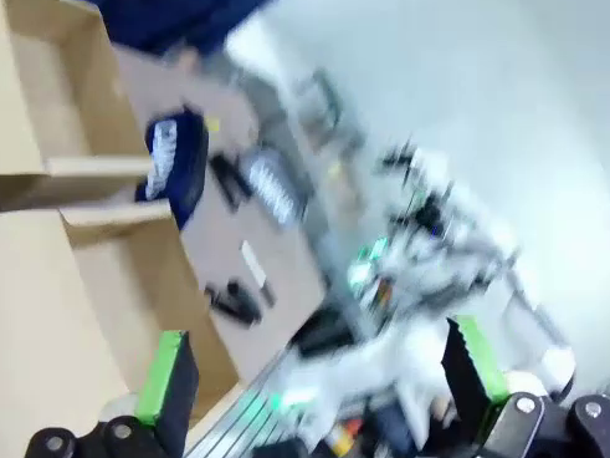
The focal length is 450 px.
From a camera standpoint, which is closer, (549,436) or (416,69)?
(549,436)

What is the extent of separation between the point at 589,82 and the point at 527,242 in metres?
1.200

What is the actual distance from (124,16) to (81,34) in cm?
22.9

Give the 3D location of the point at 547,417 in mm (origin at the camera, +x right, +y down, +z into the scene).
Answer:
(58, 45, 91)

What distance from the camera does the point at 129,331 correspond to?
48.5cm

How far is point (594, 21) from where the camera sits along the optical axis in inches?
82.81

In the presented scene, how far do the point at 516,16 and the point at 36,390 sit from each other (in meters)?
3.614

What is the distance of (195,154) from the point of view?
62.0 centimetres

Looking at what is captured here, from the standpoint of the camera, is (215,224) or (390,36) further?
(390,36)

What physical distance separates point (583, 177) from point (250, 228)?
9.430 ft

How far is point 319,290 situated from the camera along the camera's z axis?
1160 mm

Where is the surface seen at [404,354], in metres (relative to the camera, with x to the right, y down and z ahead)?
(0.214, 0.269, 0.930)

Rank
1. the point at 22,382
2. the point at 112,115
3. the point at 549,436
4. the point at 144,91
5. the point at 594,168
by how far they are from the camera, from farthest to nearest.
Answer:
the point at 594,168 > the point at 144,91 > the point at 112,115 > the point at 22,382 > the point at 549,436

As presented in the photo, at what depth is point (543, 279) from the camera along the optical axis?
292.5 centimetres

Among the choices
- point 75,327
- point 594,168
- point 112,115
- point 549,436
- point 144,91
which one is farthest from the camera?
point 594,168

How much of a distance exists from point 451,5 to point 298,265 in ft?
9.496

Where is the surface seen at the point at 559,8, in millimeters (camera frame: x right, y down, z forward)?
(1693, -1442, 2397)

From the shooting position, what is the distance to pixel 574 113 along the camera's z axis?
2803 millimetres

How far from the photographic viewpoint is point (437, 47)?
3096 millimetres

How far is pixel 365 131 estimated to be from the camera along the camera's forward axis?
3286mm

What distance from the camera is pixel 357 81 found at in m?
3.299

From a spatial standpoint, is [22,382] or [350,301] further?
[350,301]

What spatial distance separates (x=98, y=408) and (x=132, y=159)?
0.900ft
